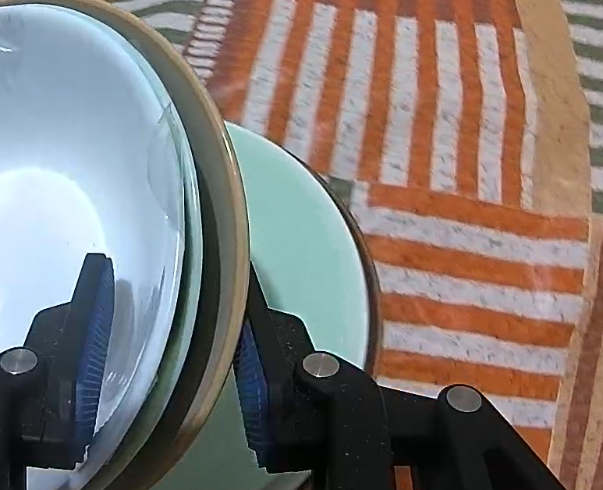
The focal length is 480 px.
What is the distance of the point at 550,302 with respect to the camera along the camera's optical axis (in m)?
0.20

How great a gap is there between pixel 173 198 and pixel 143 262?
0.116 ft

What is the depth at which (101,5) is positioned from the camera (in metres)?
0.11

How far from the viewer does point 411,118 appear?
8.97 inches

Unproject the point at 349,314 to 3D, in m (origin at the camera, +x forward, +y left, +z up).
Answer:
(0.178, -0.019, -0.026)

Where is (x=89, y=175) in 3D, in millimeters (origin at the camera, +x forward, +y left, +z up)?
(128, 61, 19)

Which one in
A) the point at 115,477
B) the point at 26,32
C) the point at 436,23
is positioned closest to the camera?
the point at 115,477

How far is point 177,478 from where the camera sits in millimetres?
160

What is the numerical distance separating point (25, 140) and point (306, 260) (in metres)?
0.11

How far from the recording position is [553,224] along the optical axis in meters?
0.21

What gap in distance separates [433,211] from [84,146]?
0.15m

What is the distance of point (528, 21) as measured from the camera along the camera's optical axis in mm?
247

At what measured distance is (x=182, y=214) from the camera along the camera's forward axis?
8.9 cm

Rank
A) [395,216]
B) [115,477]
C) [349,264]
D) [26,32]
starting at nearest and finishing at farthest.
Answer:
[115,477]
[26,32]
[349,264]
[395,216]

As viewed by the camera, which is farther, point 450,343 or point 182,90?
point 450,343

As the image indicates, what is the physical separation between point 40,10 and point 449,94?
0.20 m

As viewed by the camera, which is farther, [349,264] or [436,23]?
[436,23]

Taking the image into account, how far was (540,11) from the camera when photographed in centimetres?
24.9

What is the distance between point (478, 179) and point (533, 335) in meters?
0.08

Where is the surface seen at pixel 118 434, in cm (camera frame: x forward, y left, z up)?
(8.4, 3.2, -3.8)

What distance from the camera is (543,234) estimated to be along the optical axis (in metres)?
0.21

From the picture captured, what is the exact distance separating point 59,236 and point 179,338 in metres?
0.07

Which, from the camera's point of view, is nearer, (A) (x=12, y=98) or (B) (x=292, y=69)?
(A) (x=12, y=98)
